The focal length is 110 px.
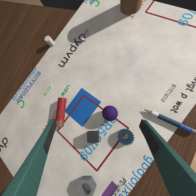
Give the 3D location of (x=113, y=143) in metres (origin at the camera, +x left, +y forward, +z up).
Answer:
(-0.030, 0.232, -0.098)

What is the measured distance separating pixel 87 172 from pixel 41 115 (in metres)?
0.181

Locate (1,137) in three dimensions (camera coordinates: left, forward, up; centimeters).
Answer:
(28.1, 28.2, -11.6)

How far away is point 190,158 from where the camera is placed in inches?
8.21

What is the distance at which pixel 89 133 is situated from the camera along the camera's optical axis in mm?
223

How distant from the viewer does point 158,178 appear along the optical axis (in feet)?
0.687

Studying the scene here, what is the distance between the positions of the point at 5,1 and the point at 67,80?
48.8 cm

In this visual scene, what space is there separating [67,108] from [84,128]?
2.63 inches

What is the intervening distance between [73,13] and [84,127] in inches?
13.59

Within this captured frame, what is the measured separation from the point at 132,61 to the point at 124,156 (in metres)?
0.210

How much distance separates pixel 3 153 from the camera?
271 mm

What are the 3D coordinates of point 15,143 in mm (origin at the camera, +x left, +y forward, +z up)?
(227, 270, -126)

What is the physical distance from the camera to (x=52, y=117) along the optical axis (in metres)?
0.268

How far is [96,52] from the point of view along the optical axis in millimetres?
284

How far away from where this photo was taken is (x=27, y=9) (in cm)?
37.3

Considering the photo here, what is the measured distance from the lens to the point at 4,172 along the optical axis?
26.0 centimetres

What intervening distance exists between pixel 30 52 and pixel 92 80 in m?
0.241

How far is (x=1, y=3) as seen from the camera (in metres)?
0.415

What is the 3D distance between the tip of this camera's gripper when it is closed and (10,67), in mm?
393
